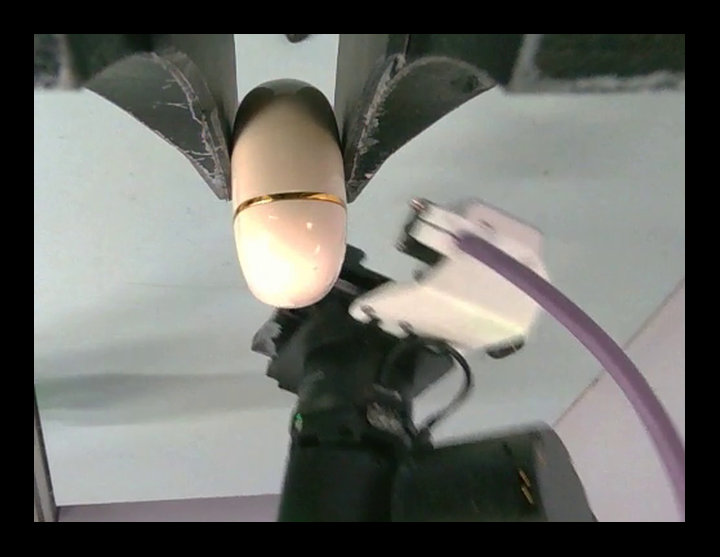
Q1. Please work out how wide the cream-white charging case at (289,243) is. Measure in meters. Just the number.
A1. 0.02

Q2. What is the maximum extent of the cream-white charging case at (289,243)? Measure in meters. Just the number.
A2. 0.04

